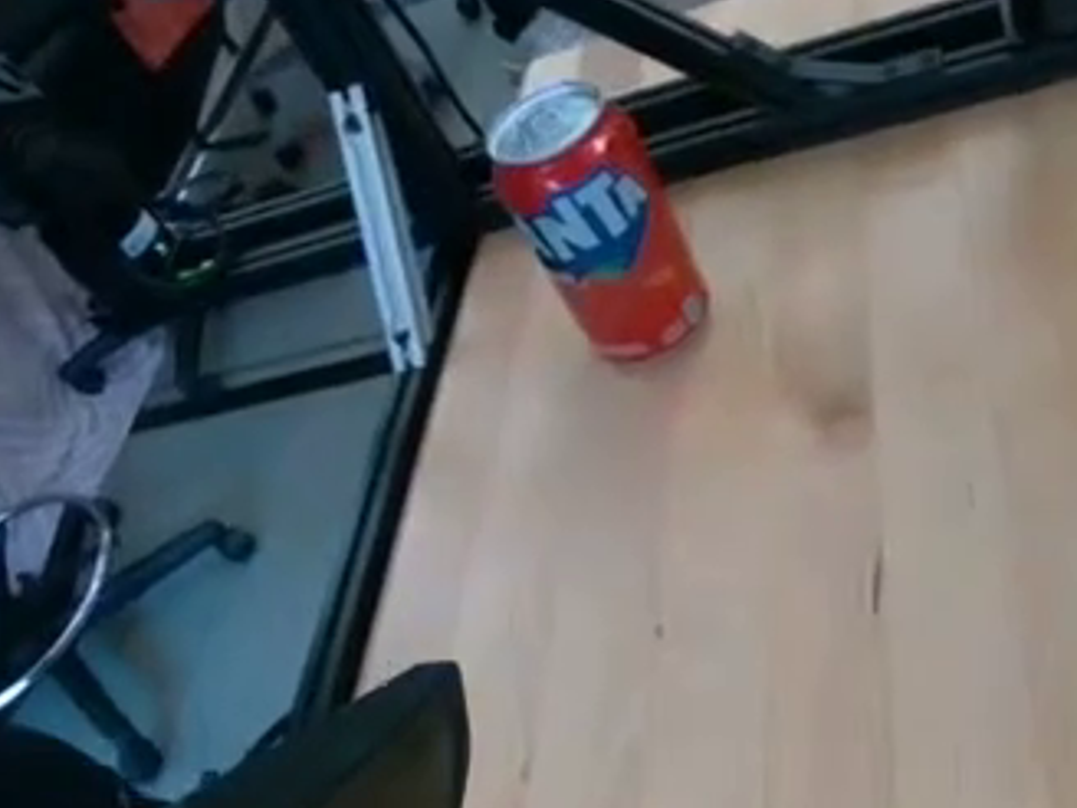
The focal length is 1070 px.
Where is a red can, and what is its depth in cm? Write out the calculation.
Pixel: (576, 179)
Opposite edges: (533, 95), (659, 348)
Apparent size = sqrt((659 - 533)**2 + (348 - 95)**2) = 283 px
Real size ~ 12.2 cm
Depth = focal length * real size / apparent size = 1070 * 12.2 / 283 = 46.1 cm
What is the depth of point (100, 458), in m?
2.106
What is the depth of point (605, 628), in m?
0.436
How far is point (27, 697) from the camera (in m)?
1.705
